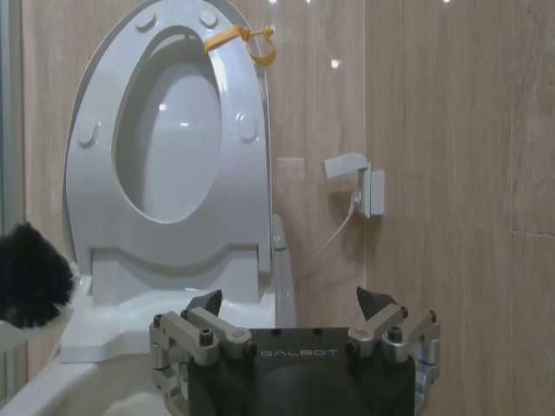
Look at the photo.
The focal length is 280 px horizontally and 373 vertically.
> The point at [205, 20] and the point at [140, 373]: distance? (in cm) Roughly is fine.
roughly 53 cm
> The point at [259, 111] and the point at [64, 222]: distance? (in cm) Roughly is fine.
roughly 38 cm
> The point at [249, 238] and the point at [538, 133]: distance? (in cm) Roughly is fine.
roughly 41 cm
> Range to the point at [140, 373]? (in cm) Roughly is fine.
Maybe 52 cm.
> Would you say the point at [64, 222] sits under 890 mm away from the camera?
Yes
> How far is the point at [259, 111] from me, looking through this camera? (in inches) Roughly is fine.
Roughly 19 in from the viewpoint.
